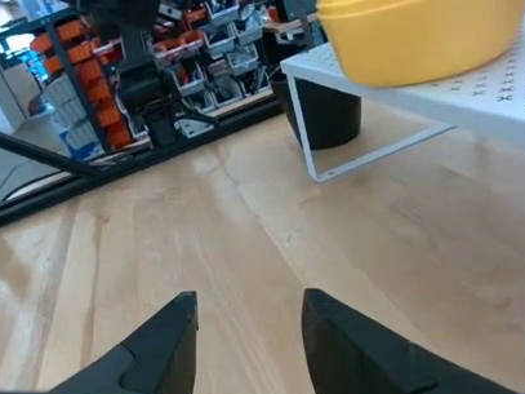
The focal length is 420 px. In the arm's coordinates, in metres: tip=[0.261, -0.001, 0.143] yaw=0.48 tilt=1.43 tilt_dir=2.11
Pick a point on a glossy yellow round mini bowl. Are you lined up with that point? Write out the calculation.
Glossy yellow round mini bowl: at (405, 43)
Spot straight below the gripper: below the picture
Error right in the picture ≈ 0.108 m
Error up in the picture ≈ 0.159 m
Picture right, in the arm's axes = (cos(yaw), sin(yaw)) = (cos(0.48), sin(0.48)) = (0.887, 0.462)
Picture up, in the arm's axes = (-sin(yaw), cos(yaw)) = (-0.462, 0.887)
Move = error right · picture right + error up · picture up = 0.108 · (0.887, 0.462) + 0.159 · (-0.462, 0.887) = (0.022, 0.191) m
Goal = tip + move = (0.261, -0.001) + (0.022, 0.191) = (0.283, 0.190) m
Length of the move = √(0.022² + 0.191²) = 0.192 m
Lined up (within 0.02 m)? 0.192 ≥ 0.02, so no
